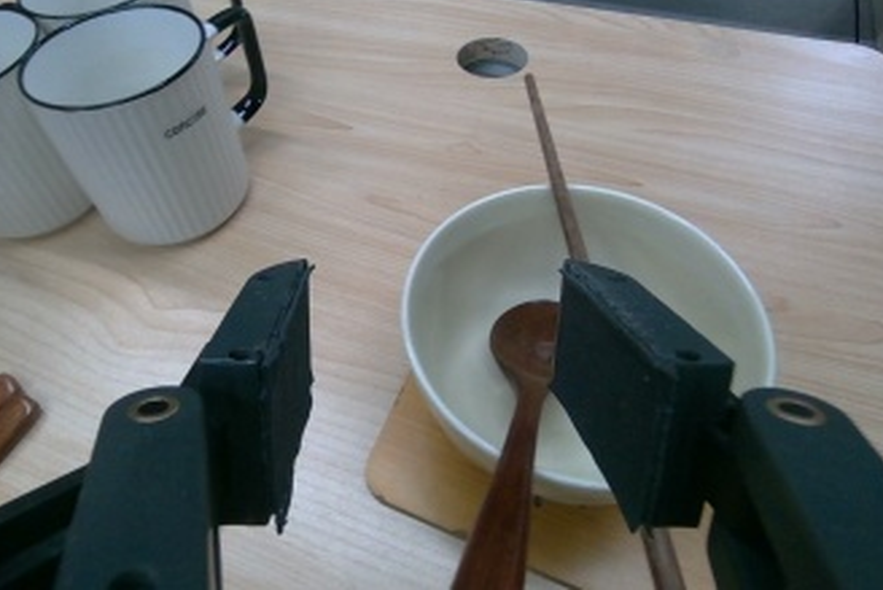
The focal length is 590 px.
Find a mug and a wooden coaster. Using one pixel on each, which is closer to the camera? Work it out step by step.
Mug: pixel (122, 82), depth: about 30.9 cm
Wooden coaster: pixel (426, 480), depth: about 23.0 cm
Compare the depths: 23.0 < 30.9
Closer: wooden coaster
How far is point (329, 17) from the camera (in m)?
0.460
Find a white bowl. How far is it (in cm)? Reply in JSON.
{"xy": [491, 257], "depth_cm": 24.4}
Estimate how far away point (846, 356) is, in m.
0.253
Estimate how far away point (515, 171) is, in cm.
33.9
